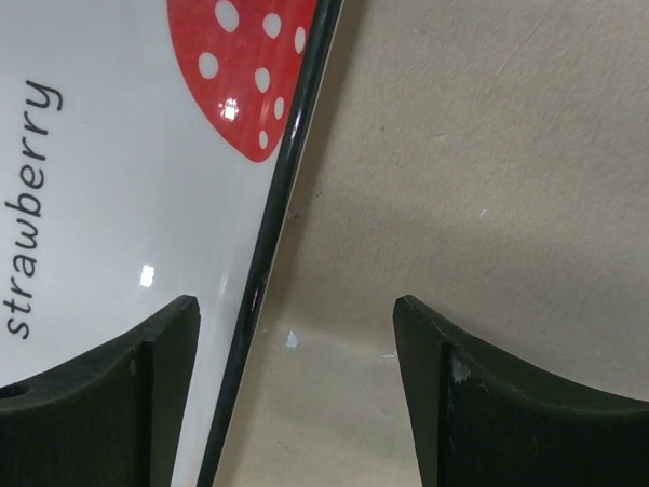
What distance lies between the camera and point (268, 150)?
6.22 inches

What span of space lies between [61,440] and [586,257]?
0.15 m

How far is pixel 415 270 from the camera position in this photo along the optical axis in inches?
6.30

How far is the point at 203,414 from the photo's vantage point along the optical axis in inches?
7.35

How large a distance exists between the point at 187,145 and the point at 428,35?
87 millimetres

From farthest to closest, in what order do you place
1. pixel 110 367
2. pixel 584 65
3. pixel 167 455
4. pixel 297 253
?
1. pixel 297 253
2. pixel 584 65
3. pixel 167 455
4. pixel 110 367

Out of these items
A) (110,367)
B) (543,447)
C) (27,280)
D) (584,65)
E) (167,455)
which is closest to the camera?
(543,447)

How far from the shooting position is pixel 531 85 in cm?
14.2

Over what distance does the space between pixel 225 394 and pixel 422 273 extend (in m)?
0.09

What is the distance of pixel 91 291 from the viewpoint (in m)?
0.18

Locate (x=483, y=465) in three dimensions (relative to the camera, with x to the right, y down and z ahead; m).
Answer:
(0.027, 0.038, 0.079)

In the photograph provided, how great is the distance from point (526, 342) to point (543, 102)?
0.254ft

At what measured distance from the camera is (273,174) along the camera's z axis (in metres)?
0.16

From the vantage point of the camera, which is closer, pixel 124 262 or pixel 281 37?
pixel 281 37

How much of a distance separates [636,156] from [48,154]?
0.20 meters

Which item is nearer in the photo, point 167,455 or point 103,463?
point 103,463

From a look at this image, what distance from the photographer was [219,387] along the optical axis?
0.18 m

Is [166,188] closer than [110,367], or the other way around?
[110,367]

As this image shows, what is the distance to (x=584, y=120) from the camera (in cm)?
14.2

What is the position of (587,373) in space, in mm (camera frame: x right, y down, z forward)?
(88, 43, 158)

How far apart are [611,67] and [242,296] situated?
137 millimetres

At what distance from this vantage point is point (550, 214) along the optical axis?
0.489ft

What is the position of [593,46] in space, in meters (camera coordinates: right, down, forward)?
(0.077, -0.056, 0.137)
